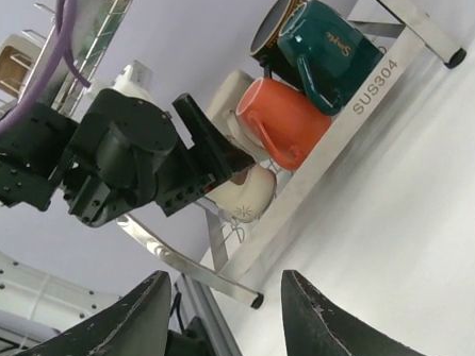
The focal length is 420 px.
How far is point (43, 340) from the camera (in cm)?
86.7
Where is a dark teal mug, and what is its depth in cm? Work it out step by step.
Position in the image: (331, 53)
Opposite edges: (301, 79), (349, 24)
Span in pixels = √((349 − 301)² + (79 − 24)²) = 73 px
Physical span ≈ 8.2 cm
Depth = focal length × physical span ÷ span in pixels = 420 × 8.2 ÷ 73 = 47.2 cm
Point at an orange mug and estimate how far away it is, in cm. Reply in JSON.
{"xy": [281, 116], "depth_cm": 50.0}
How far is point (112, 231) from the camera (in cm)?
85.2
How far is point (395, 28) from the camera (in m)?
0.459
